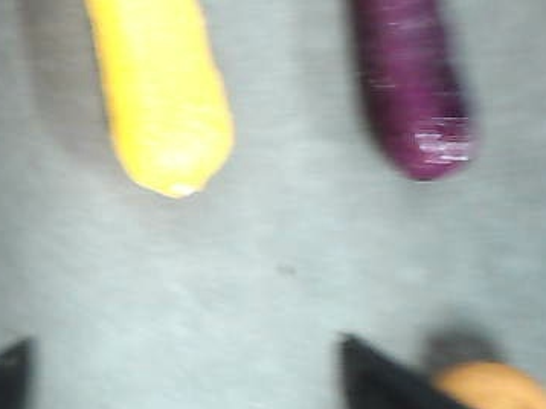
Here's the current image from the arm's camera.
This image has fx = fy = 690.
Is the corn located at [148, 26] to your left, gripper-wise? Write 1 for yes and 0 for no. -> 1
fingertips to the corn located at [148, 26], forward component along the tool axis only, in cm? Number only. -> 16
